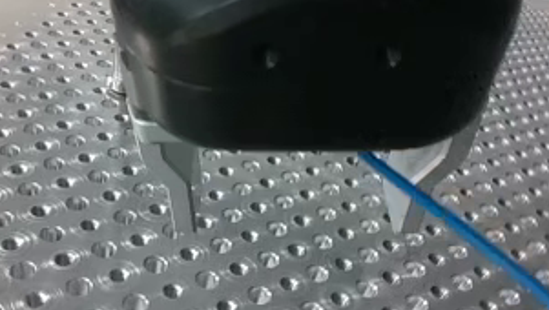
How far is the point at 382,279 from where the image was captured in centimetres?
22.3

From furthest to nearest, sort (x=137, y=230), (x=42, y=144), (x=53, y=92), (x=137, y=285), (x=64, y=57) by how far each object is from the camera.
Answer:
(x=64, y=57), (x=53, y=92), (x=42, y=144), (x=137, y=230), (x=137, y=285)

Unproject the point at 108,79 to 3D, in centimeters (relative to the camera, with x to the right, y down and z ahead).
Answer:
(-9.2, -4.2, 30.6)

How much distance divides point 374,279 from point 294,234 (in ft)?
0.124

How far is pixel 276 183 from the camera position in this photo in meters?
0.261

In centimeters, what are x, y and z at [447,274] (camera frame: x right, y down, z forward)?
(7.3, 5.1, 23.5)

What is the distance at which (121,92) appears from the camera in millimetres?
298

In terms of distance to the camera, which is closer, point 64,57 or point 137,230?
point 137,230

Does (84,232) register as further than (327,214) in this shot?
No

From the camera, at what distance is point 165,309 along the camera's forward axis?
0.610 feet

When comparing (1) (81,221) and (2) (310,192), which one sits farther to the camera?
(2) (310,192)

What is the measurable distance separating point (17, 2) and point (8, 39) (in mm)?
57

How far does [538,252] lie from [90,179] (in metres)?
0.209

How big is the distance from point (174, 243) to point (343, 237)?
76 millimetres

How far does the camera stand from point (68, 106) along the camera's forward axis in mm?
275

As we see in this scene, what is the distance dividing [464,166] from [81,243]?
210 millimetres

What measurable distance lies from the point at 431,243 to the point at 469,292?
1.14 inches

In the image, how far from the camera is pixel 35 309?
0.571 ft

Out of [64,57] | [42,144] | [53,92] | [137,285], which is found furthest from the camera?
[64,57]

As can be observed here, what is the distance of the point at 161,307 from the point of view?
186 millimetres

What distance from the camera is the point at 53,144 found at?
9.75 inches

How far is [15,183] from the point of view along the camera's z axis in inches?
8.71

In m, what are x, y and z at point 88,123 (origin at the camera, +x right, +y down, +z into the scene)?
(-0.091, -0.016, 0.271)
